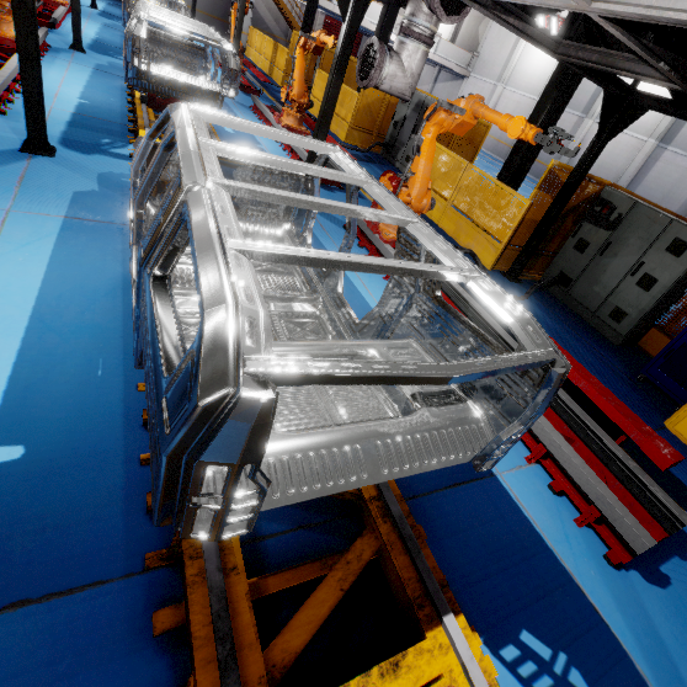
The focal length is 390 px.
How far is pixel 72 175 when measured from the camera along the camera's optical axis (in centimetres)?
528

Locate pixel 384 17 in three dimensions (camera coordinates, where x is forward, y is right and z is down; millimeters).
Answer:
(12586, 1380, -10760)

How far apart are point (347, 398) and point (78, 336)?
7.87 ft

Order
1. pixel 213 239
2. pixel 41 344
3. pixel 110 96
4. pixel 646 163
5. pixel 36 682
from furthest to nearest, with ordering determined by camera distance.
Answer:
pixel 646 163, pixel 110 96, pixel 41 344, pixel 36 682, pixel 213 239

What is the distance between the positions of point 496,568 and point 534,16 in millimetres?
6107

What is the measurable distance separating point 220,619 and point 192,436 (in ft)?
4.44

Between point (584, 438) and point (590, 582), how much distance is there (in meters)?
1.40

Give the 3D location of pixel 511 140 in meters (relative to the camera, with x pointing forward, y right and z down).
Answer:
(25.92, 11.49, -13.82)

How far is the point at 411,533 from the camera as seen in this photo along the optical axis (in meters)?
2.60

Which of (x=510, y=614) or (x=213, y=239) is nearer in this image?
(x=213, y=239)

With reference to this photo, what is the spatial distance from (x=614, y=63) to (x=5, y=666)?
7203mm

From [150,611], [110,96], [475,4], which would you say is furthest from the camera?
[110,96]

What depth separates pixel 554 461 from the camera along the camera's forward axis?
378 cm

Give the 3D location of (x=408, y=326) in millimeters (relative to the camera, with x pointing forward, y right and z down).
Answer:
(2959, 495, -129)

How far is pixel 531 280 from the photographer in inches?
329

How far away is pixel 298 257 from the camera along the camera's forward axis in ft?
5.28

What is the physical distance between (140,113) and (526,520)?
8990 millimetres

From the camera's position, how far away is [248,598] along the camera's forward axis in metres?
2.08

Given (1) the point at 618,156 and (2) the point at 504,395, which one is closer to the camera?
(2) the point at 504,395

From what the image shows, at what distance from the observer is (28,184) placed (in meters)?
4.79

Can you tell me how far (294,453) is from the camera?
5.67ft

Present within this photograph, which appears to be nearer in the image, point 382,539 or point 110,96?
point 382,539

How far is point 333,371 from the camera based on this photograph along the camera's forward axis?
121 cm
